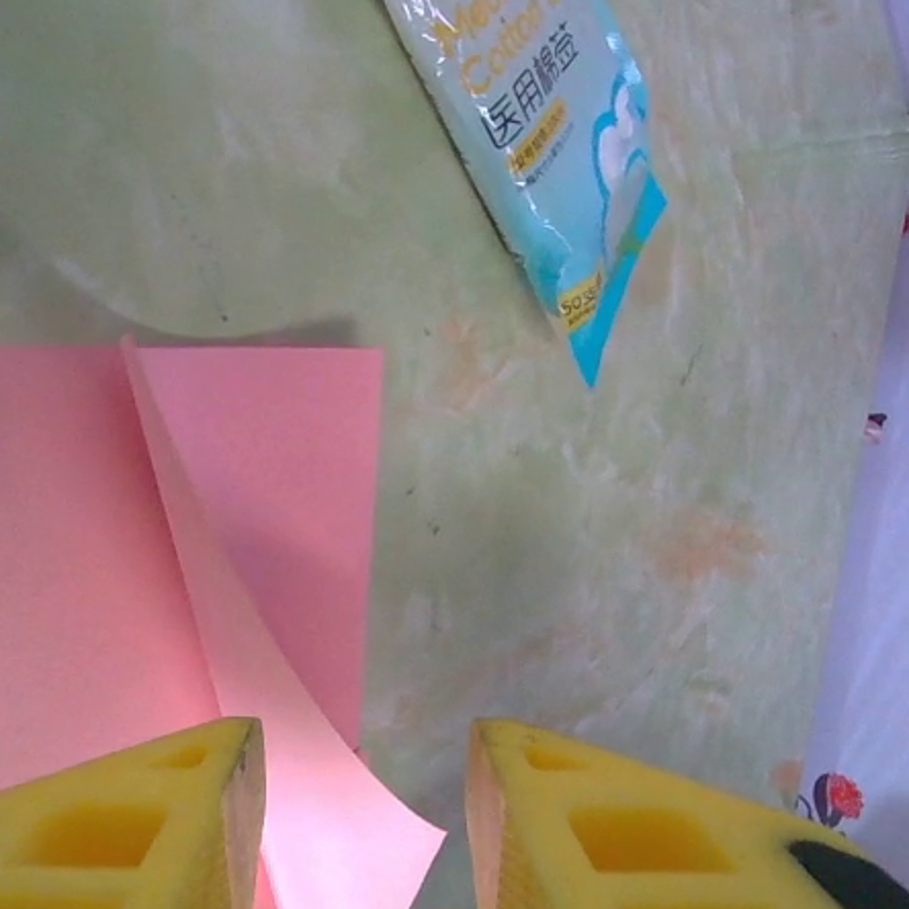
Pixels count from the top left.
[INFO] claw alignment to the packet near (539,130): 0.04 m to the right, then 0.05 m up
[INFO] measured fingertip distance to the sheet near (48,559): 0.07 m
